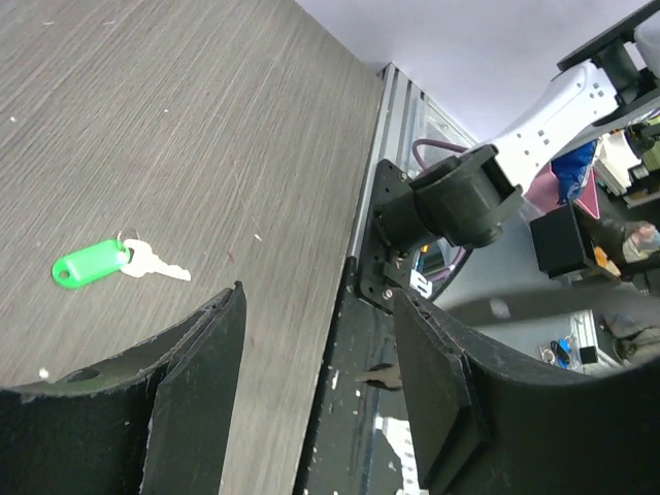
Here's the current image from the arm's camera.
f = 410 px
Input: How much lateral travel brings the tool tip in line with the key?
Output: 0.132 m left, approximately.
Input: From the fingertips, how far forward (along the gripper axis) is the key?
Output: Roughly 0.102 m.
